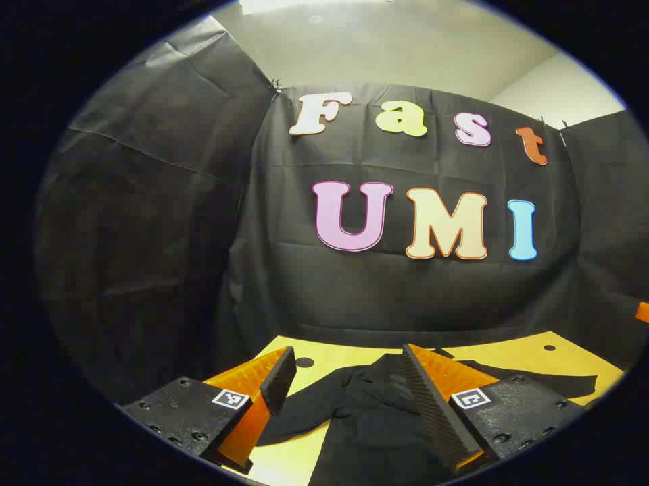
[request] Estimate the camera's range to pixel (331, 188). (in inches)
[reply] 31.0 in
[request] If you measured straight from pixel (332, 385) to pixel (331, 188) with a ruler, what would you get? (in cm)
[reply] 71.9 cm
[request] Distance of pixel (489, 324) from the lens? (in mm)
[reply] 588 mm
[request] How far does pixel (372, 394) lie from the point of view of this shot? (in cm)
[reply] 32.7 cm
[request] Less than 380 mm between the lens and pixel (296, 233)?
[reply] no
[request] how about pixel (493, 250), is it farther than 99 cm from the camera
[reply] no
